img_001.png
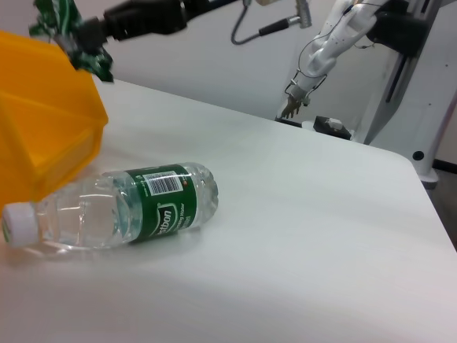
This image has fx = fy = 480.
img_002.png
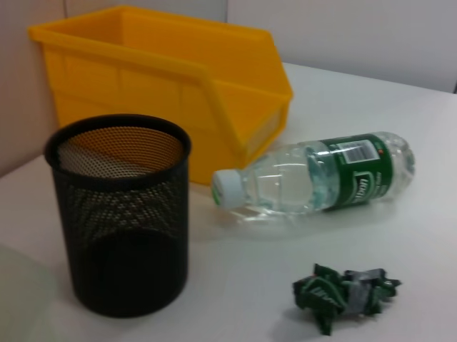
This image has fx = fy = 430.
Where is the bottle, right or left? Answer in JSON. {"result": "right"}
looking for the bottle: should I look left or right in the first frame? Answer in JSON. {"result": "left"}
